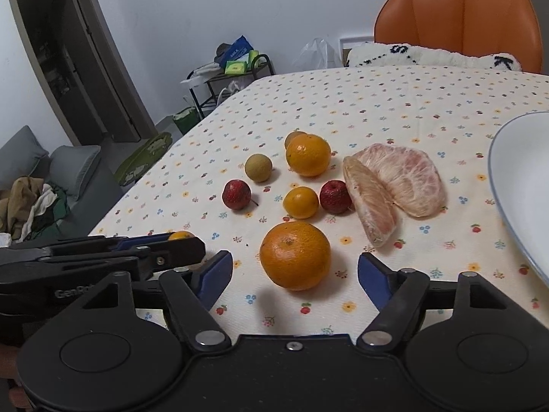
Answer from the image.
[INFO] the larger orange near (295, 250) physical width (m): 0.04
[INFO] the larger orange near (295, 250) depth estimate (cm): 15
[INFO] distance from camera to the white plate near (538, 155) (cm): 17
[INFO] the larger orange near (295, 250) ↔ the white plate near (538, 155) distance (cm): 21
